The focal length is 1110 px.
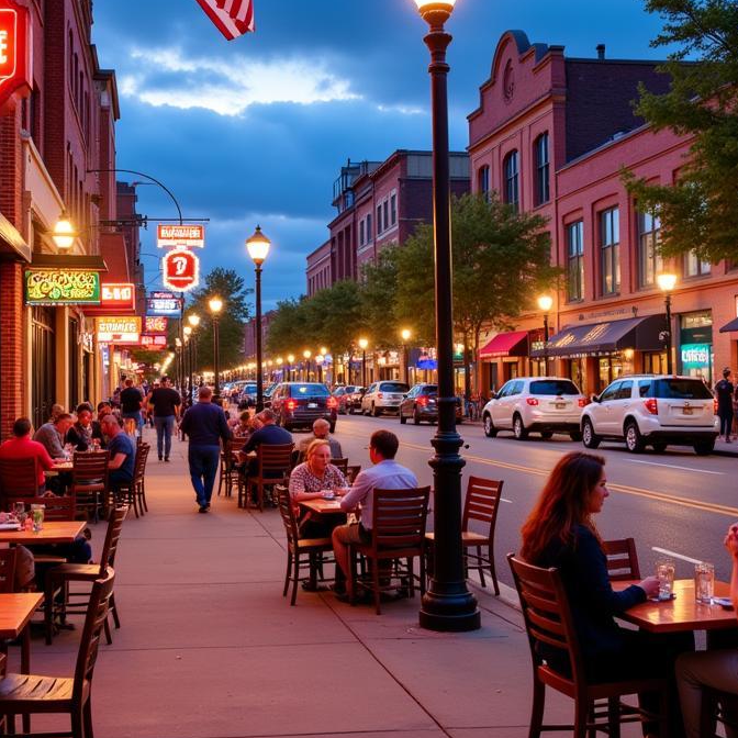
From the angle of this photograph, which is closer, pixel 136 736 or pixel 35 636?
pixel 136 736

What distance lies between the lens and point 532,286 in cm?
4858

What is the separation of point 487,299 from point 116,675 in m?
41.5

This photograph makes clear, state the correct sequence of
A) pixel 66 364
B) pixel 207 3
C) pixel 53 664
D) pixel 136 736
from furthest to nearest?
pixel 66 364 > pixel 207 3 > pixel 53 664 > pixel 136 736

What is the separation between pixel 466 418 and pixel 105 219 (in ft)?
58.5

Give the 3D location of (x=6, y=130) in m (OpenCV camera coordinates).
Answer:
(-5.51, -3.63, 16.54)

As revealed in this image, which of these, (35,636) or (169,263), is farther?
(169,263)

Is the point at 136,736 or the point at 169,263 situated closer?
the point at 136,736

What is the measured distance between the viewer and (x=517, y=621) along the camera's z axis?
28.7 feet

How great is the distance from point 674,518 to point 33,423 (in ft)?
39.5

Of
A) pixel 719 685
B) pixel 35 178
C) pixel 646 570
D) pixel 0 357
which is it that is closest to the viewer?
pixel 719 685

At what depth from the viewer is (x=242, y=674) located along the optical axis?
698 centimetres

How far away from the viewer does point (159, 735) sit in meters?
5.78

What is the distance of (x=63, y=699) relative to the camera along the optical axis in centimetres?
473

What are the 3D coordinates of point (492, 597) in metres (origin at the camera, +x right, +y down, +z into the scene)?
(1.07, 1.99, 9.75)

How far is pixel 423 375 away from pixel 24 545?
6666 centimetres

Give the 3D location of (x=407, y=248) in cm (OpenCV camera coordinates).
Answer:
(175, -543, 5007)

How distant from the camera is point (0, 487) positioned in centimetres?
1282

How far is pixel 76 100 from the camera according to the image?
30.1 m

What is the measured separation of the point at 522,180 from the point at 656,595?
166 ft

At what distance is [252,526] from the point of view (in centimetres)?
1457

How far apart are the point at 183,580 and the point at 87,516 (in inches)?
200

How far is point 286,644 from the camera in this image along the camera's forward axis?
25.7 feet
